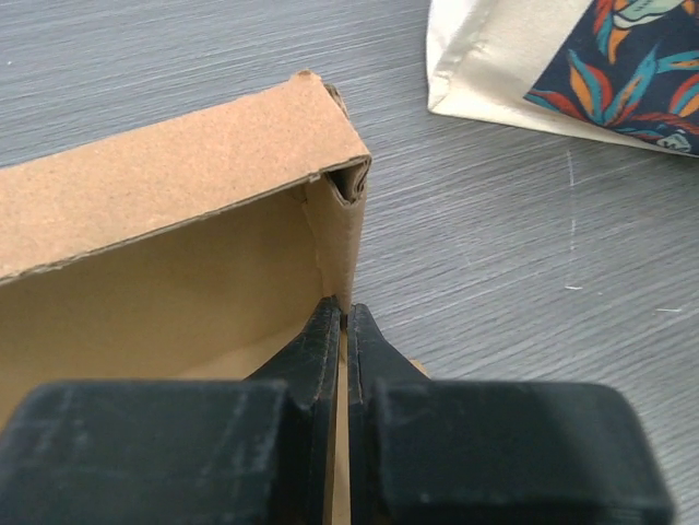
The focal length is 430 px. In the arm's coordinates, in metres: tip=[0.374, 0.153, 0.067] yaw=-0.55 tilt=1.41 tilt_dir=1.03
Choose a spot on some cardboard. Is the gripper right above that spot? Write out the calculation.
Cardboard: at (127, 268)
Spot straight below the gripper: (343, 313)
Error right in the picture: about -0.077 m
Error up in the picture: about 0.013 m
Picture right, in the arm's axes = (cos(yaw), sin(yaw)) = (cos(-0.55), sin(-0.55)) = (0.853, -0.523)
Picture up, in the arm's axes = (-sin(yaw), cos(yaw)) = (0.523, 0.853)
Move = error right * picture right + error up * picture up = -0.077 * (0.853, -0.523) + 0.013 * (0.523, 0.853) = (-0.059, 0.051) m
Goal = tip + move = (0.374, 0.153) + (-0.059, 0.051) = (0.315, 0.204) m
Distance to move = sqrt((-0.059)^2 + 0.051^2) = 0.078 m
Lined up (within 0.02 m)? 0.078 >= 0.02, so no
